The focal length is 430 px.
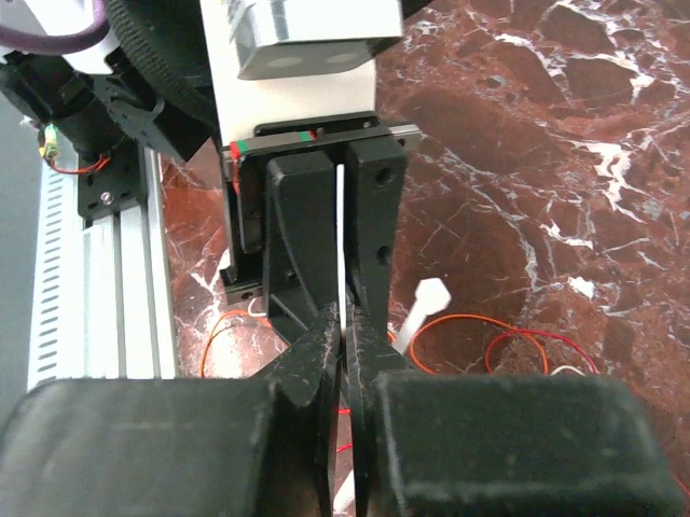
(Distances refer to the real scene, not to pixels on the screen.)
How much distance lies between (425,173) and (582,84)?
18.4cm

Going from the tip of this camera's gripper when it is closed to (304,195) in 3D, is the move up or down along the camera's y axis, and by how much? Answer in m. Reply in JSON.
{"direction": "up", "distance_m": 0.040}

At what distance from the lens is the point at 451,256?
349 millimetres

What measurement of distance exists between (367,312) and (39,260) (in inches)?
15.18

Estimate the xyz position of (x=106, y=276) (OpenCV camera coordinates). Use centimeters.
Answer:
(-22.2, 1.3, 38.7)

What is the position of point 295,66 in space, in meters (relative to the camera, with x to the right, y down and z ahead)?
(-0.016, -0.060, 0.129)

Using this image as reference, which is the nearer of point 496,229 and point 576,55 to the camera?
point 496,229

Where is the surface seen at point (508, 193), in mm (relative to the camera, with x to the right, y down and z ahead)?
(140, -60, 367)

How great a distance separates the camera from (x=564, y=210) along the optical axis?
1.156 ft

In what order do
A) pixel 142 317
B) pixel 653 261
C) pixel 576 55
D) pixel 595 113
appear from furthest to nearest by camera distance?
1. pixel 576 55
2. pixel 595 113
3. pixel 142 317
4. pixel 653 261

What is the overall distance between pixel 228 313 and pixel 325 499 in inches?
11.74

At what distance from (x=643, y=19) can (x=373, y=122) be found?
0.447 m

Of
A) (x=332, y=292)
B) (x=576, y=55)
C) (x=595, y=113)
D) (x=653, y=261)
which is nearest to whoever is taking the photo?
(x=332, y=292)

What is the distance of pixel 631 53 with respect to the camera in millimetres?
417

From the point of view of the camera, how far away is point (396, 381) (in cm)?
3.5

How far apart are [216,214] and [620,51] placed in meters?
0.434

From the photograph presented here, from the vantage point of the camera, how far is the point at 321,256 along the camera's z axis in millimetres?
159

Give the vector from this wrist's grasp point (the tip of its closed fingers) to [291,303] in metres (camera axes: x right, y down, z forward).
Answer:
(-0.020, 0.001, 0.045)

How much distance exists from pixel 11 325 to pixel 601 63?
0.612 metres

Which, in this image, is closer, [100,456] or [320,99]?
[100,456]

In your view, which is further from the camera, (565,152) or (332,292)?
(565,152)

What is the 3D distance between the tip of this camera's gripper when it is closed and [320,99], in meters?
0.076

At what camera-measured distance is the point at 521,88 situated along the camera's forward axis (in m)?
0.418

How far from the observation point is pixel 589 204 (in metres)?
0.351

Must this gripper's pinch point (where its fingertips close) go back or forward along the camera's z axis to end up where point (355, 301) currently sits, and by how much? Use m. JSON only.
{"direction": "forward", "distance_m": 0.024}

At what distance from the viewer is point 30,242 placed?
416 mm

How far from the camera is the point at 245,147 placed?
14.1cm
